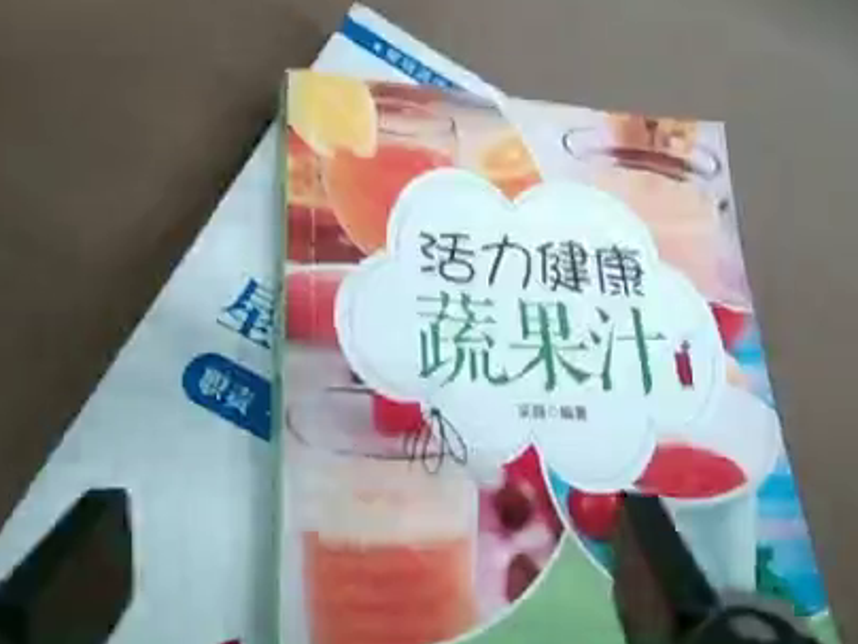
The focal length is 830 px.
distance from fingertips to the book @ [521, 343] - 0.128 m
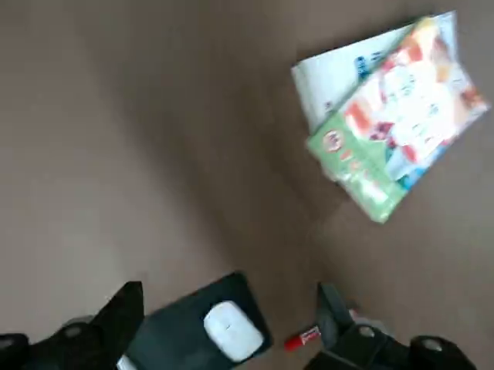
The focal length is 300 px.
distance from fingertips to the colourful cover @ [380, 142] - 0.359 m
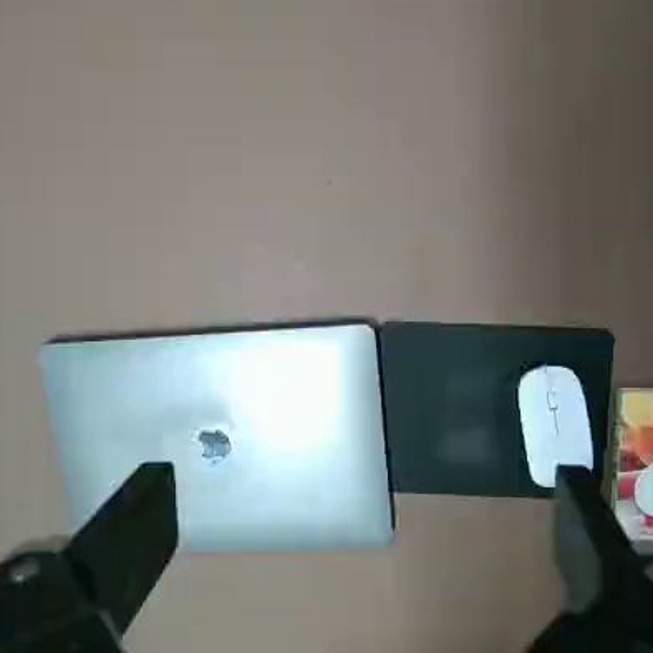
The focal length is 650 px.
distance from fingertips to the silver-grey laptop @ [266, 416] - 0.445 m
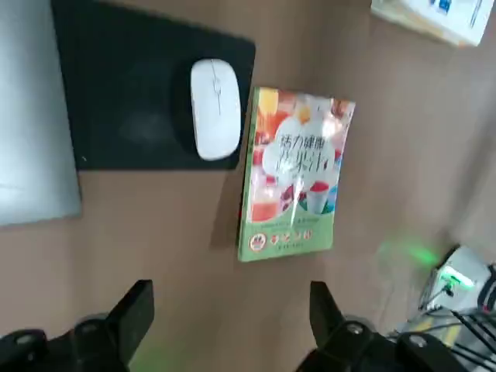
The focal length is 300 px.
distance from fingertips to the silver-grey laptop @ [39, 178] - 0.242 m
